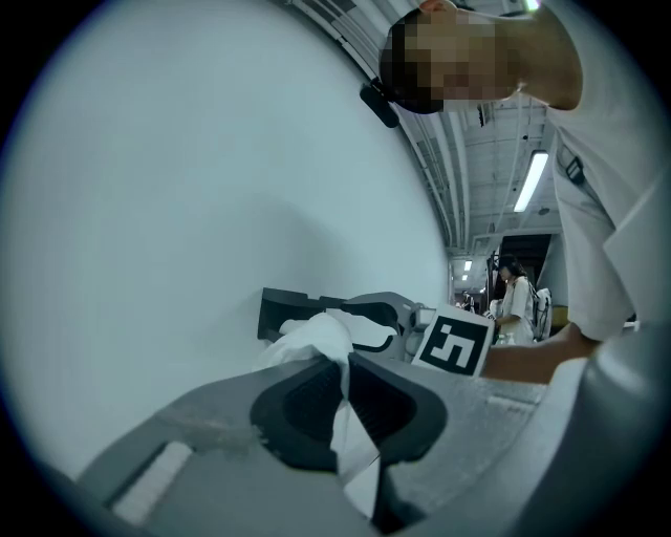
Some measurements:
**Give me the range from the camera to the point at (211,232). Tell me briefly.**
About 21.4 cm from the camera.

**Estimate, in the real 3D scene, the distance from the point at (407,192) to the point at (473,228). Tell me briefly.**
Straight line: 277.0 cm.

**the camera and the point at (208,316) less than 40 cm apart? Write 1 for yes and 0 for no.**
1

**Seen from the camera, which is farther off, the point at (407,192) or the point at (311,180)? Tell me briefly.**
I think the point at (407,192).

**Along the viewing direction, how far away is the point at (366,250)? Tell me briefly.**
About 56.0 cm from the camera.

